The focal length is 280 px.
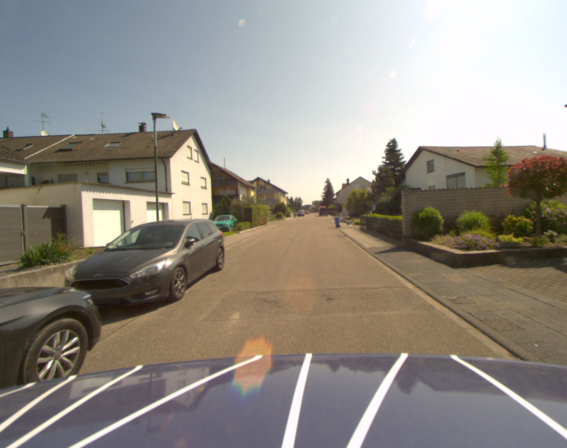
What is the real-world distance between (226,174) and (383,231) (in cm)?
4266

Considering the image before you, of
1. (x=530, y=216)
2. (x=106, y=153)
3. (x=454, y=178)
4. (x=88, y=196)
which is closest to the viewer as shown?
(x=530, y=216)

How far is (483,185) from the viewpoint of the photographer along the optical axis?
2077 cm

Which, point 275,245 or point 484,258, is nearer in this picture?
point 484,258

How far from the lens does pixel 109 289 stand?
182 inches

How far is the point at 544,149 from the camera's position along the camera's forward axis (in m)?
26.5

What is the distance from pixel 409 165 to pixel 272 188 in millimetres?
49117

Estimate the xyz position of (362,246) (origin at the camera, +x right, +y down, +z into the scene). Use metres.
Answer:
(3.52, 0.96, 12.09)

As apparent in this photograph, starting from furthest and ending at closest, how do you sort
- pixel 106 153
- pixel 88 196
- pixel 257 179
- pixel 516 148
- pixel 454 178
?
pixel 257 179 > pixel 516 148 > pixel 106 153 > pixel 454 178 > pixel 88 196

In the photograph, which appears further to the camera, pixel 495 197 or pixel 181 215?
pixel 181 215

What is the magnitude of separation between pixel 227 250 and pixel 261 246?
164 cm

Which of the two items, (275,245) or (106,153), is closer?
(275,245)

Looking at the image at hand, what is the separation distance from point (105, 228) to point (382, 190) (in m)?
26.5

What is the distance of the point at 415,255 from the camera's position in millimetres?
8804

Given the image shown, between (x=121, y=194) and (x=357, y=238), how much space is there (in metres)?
11.8

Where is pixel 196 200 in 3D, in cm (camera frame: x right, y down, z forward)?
(-863, -244, 2952)

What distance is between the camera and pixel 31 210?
11476mm

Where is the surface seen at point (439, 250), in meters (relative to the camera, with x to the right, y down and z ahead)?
(4.64, 0.77, 7.98)

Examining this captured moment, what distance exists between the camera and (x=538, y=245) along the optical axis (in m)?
7.12

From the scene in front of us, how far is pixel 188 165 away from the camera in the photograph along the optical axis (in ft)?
91.9

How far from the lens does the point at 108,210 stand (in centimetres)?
1329

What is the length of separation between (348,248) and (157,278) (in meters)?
8.30

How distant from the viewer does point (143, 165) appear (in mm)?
24536
